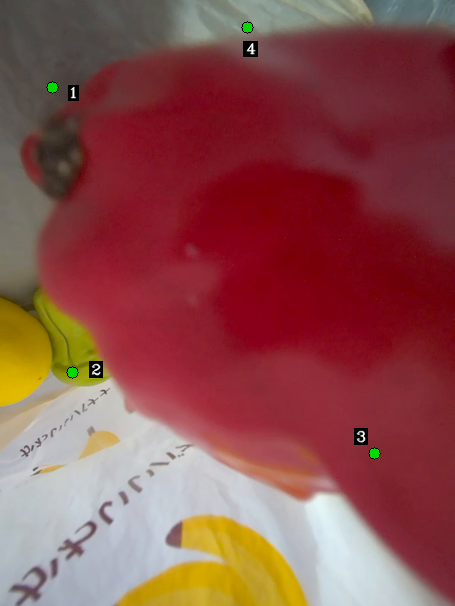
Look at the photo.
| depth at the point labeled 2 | 18 cm. |
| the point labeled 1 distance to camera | 9 cm. |
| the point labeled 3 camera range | 7 cm. |
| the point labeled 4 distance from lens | 11 cm. |
